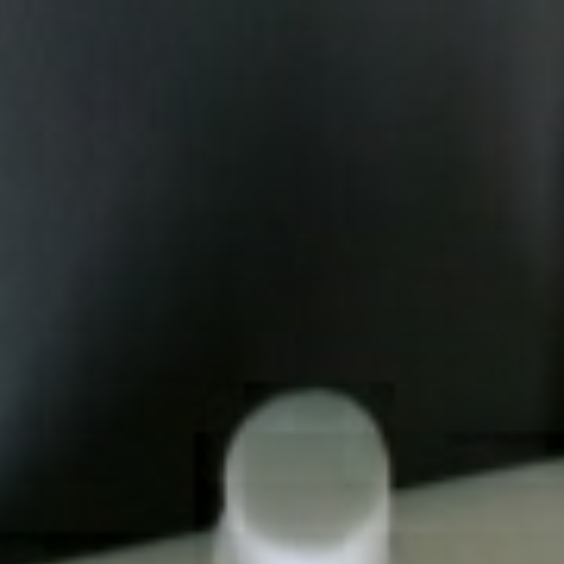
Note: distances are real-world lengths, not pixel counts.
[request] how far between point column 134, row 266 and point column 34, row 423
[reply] 2.1 cm.
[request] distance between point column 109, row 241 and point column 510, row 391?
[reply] 6.3 cm.
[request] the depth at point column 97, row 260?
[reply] 14.0 cm.
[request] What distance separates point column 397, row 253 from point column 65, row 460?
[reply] 5.2 cm.
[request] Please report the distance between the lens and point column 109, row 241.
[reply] 14.0 cm.
